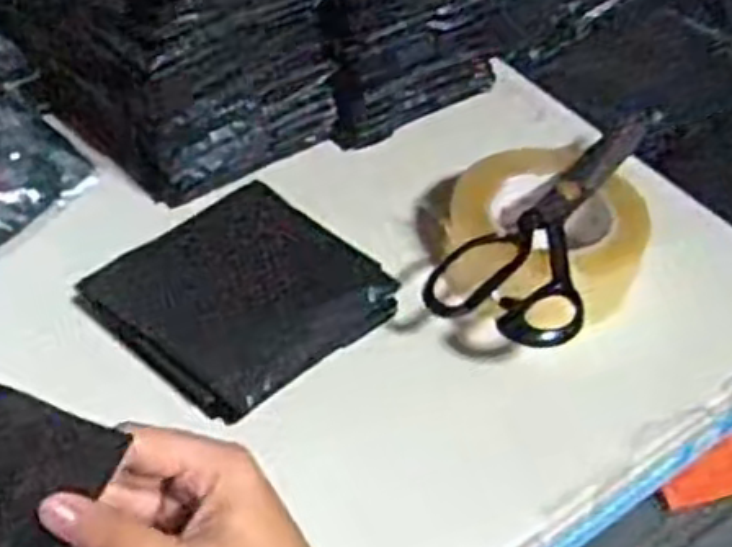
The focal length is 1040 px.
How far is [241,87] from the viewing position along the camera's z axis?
67.2cm

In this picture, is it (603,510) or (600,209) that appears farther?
(600,209)

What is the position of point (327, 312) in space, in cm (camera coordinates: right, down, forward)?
(-2.3, 2.3, 62.1)

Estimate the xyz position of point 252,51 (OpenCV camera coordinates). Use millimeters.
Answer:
(-72, -140, 656)

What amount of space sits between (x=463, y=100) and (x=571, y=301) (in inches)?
10.18

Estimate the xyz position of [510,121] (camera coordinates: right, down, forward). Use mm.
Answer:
(113, -119, 825)

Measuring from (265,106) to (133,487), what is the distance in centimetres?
31.5

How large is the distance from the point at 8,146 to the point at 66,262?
3.57 inches

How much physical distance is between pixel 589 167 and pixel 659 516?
435mm

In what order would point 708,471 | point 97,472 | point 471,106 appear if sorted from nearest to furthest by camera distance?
point 97,472
point 471,106
point 708,471

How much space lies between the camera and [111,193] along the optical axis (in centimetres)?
70.3

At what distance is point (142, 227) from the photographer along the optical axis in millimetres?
688

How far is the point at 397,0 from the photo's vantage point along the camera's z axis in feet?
2.34

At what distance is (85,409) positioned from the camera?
605 millimetres

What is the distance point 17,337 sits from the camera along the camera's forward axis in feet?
2.05

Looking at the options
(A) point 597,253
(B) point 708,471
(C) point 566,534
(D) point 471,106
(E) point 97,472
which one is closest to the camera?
(E) point 97,472

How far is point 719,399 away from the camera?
0.65 m

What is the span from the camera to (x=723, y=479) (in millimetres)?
1020

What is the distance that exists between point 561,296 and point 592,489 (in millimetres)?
110

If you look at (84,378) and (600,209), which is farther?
(600,209)

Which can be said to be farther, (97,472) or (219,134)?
(219,134)

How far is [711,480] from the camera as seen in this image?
1.02m

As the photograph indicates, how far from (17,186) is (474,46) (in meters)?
0.34
